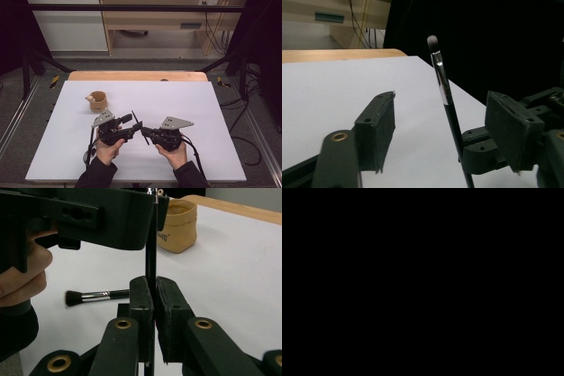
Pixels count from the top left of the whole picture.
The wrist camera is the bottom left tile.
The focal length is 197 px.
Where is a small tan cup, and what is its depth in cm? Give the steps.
Pixel: (177, 224)
Endpoints: (172, 251), (189, 200)
Size in the image = √((189 - 172)² + (251 - 200)²) = 54 px
Real size ≈ 9.6 cm
Depth = focal length · real size / size in the image = 197 · 9.6 / 54 = 35.0 cm
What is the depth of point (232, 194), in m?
1.418
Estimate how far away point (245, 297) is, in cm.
26.5
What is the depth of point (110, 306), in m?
0.297
